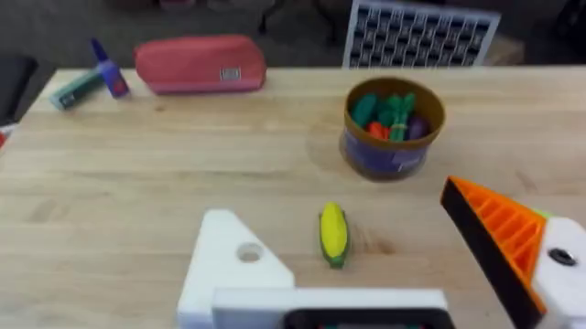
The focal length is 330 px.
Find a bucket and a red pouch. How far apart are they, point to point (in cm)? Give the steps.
Bucket: at (383, 159), depth ≈ 45.6 cm
Red pouch: at (192, 64), depth ≈ 60.4 cm
Offset across the image ≈ 35.1 cm
Depth offset = 60.4 − 45.6 = 14.8 cm
Distance = √(offset across the image² + depth offset²) = √(35.1² + 14.8²) = 38.1 cm
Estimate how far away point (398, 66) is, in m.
1.654
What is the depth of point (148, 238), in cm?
45.6
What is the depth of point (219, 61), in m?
0.605
